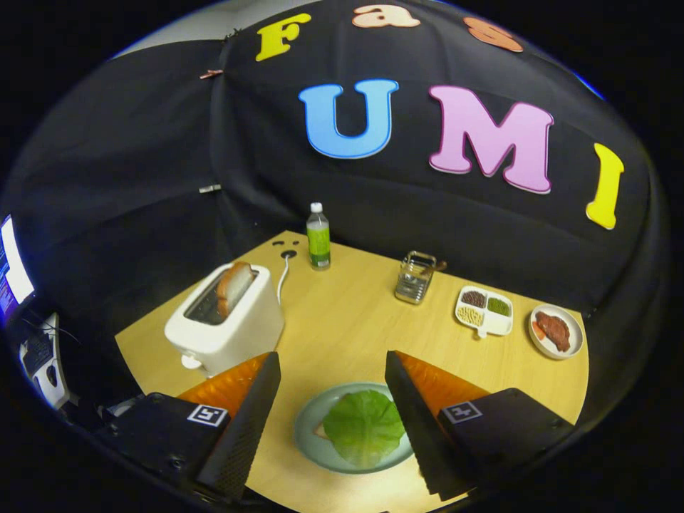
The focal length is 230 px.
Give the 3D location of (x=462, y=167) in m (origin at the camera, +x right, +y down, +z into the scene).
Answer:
(0.317, -0.273, 0.517)

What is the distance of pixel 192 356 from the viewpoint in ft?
0.81

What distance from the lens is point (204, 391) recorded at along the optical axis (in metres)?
0.08

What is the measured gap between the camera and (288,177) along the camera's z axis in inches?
31.69

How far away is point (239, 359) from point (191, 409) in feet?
0.85

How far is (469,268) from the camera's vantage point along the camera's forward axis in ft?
2.15

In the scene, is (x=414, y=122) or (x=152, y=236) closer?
(x=414, y=122)

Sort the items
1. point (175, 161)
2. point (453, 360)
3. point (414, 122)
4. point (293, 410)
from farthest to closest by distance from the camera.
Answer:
1. point (175, 161)
2. point (414, 122)
3. point (453, 360)
4. point (293, 410)

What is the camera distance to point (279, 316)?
431 millimetres

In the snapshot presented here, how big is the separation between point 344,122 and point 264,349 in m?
0.71

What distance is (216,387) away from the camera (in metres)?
0.09

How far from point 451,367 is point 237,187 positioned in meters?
1.03

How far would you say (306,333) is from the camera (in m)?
0.46

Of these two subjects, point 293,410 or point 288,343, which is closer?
point 293,410

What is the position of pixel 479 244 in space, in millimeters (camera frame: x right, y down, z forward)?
(402, -43, 601)

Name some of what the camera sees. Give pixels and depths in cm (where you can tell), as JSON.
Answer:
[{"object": "clear glass holder", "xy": [415, 277]}, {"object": "green-labelled bottle", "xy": [318, 236], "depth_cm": 63.6}, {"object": "wooden table", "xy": [350, 328], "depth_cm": 48.2}]

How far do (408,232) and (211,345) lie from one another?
63.0 cm

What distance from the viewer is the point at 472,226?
0.59m
